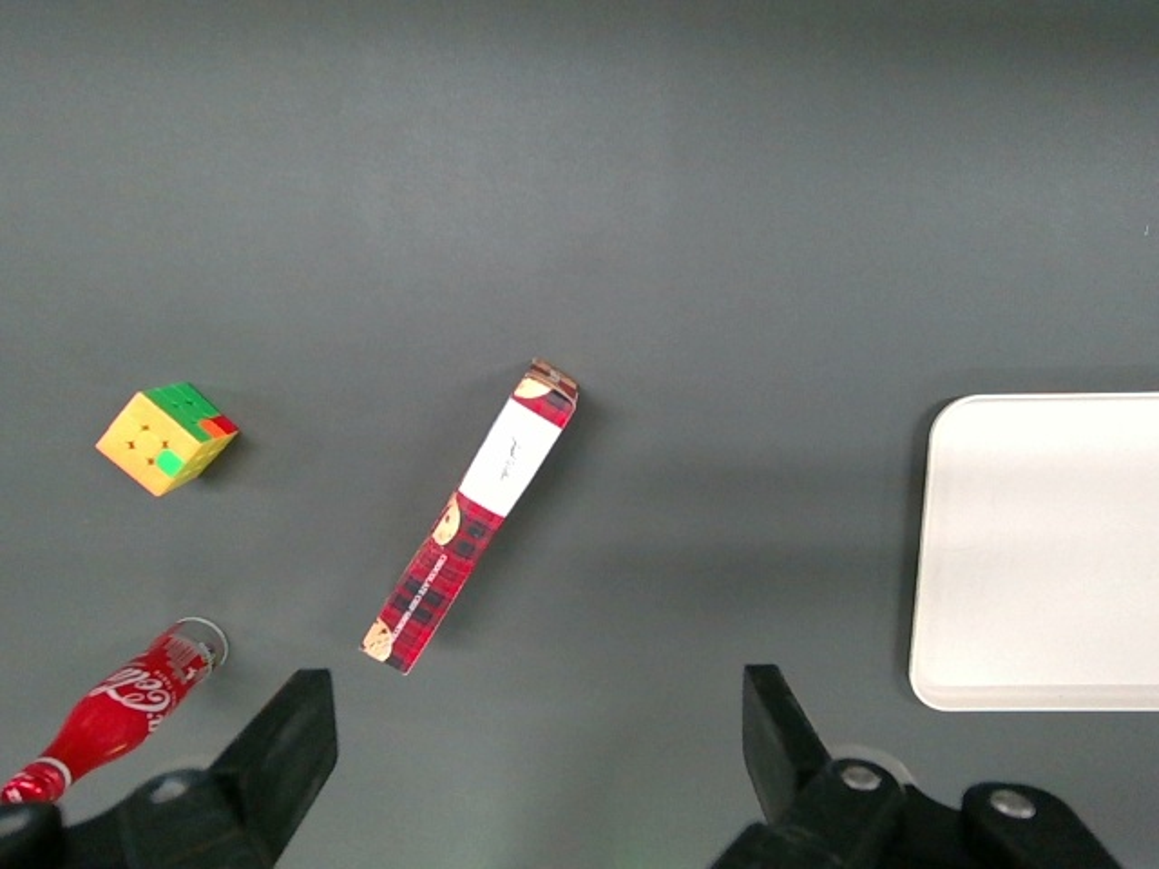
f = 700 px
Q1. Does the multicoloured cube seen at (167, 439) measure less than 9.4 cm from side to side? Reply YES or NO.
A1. YES

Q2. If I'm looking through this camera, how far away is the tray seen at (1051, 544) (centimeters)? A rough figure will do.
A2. That's 56 cm.

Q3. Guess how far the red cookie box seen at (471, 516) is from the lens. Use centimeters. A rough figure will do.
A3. It's about 47 cm away.

